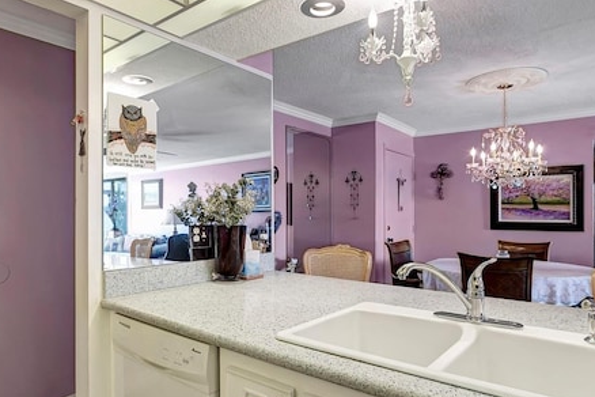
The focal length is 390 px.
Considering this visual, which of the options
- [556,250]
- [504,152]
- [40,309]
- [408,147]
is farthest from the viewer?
[408,147]

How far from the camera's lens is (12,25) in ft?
7.35

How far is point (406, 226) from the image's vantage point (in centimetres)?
551

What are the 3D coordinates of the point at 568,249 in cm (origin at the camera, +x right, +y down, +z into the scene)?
(315, 60, 463)

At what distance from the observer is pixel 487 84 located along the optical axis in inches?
138

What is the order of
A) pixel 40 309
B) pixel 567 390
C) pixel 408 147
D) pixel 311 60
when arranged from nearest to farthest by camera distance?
pixel 567 390
pixel 40 309
pixel 311 60
pixel 408 147

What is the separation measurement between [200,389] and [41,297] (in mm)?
1716

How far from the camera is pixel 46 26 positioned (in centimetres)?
236

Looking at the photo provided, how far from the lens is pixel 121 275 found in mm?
1622

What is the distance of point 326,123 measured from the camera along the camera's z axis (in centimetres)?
490

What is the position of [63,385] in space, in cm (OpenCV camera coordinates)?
(-149, 119, 237)

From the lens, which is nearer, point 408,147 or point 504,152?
point 504,152

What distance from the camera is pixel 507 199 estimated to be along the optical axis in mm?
5023

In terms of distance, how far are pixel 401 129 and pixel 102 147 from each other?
172 inches

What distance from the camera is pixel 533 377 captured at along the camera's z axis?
3.58 ft

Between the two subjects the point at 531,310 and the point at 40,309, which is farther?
the point at 40,309

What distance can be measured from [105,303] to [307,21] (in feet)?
5.00

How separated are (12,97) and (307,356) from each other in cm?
232

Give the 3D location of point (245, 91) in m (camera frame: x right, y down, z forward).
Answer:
(-0.31, -0.62, 2.34)

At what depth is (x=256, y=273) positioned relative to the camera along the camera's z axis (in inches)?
80.2

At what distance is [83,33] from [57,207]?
4.12ft

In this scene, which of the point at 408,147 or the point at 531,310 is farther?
the point at 408,147

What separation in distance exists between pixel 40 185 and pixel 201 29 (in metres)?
1.40
